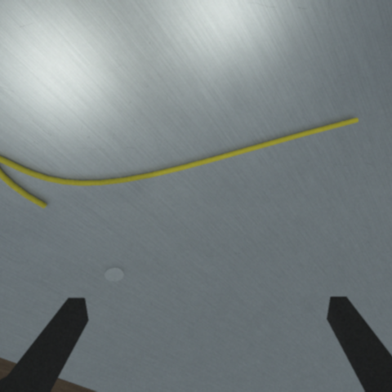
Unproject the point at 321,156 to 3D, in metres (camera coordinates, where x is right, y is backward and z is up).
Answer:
(0.157, -0.361, 0.050)

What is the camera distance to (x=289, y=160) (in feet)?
1.17

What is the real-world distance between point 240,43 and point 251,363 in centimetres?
58.1

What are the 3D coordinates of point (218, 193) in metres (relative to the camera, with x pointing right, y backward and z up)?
(0.030, -0.368, 0.003)

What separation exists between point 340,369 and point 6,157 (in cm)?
77.9

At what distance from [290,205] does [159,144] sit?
0.19 m

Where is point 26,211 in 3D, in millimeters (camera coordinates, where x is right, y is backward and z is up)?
(-187, -343, -17)

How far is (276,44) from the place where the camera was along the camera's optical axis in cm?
28.7

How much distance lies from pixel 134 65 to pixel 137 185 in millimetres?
128

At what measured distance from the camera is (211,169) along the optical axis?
349 millimetres

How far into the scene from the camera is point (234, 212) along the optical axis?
0.39 meters

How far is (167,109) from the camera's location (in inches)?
12.01

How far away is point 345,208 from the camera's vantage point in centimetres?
41.3

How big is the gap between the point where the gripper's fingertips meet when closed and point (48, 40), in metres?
0.26

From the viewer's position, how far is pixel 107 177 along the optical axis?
1.101 feet

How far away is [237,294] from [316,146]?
26.2 cm

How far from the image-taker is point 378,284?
1.714 ft

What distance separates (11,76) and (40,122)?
0.142ft

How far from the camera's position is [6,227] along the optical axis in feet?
1.15
